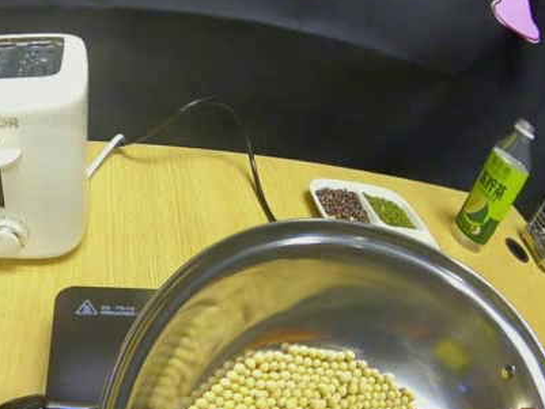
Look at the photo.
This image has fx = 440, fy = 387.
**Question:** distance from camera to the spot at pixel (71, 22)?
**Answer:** approximately 0.452 metres

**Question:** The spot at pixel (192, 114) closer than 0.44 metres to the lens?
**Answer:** no

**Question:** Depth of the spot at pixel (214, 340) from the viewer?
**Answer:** approximately 0.202 metres

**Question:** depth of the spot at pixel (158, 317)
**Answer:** approximately 0.150 metres

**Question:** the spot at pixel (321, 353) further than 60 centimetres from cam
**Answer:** no

